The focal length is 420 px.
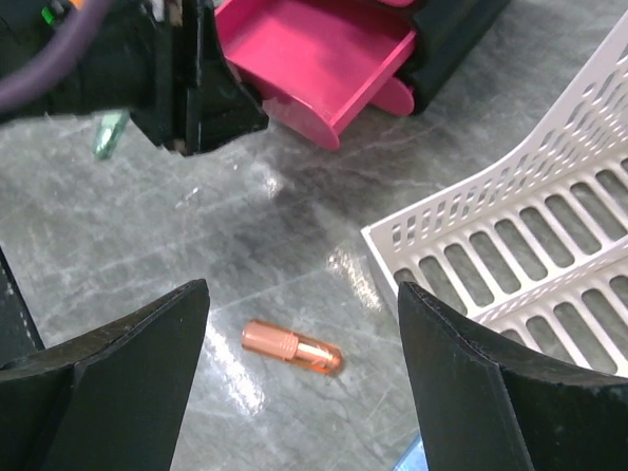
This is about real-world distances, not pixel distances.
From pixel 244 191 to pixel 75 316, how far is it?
0.20 metres

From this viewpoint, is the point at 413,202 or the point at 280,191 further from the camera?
the point at 280,191

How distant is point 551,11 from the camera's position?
42.6 cm

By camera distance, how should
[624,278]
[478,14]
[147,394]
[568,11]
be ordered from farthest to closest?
[568,11] → [478,14] → [624,278] → [147,394]

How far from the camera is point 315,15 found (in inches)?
15.04

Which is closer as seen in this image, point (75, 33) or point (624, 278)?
point (75, 33)

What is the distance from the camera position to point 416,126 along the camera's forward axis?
0.41 meters

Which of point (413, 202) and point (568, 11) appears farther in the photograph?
point (568, 11)

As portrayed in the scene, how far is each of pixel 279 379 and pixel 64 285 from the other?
0.25 metres

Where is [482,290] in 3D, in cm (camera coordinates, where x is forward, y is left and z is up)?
(33.2, -13.6, -4.5)

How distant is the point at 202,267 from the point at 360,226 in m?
0.15

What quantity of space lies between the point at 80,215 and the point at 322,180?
268 mm

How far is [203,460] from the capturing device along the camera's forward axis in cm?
32.8

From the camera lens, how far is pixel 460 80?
0.42 meters

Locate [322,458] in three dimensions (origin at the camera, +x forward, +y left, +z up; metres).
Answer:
(0.311, -0.006, -0.169)

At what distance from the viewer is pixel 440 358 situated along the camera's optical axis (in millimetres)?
97

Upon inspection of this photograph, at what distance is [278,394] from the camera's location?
0.34 metres

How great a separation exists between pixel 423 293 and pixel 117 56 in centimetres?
21.2

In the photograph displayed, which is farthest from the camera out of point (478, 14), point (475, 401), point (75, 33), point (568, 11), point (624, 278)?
point (568, 11)

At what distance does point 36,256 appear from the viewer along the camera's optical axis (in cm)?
44.1

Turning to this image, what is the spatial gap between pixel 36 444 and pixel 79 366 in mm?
15

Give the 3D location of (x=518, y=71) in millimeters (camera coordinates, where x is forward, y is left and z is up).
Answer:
(406, -202, 162)

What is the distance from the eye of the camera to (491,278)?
333mm
